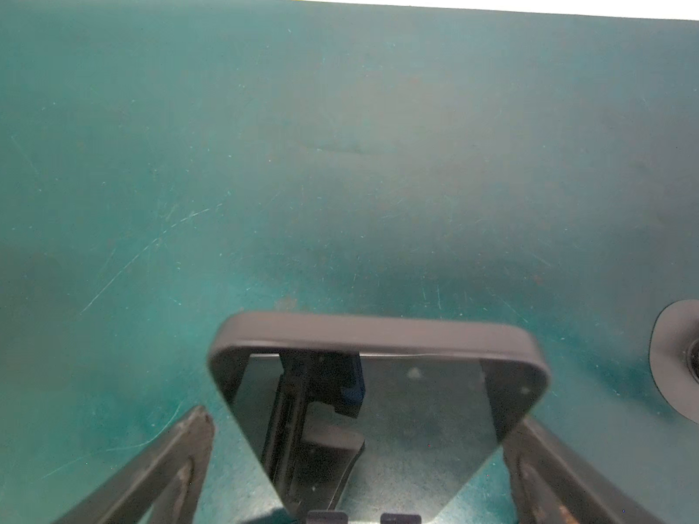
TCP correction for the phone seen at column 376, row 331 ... right by 0.5 cm; up by 5.0 cm
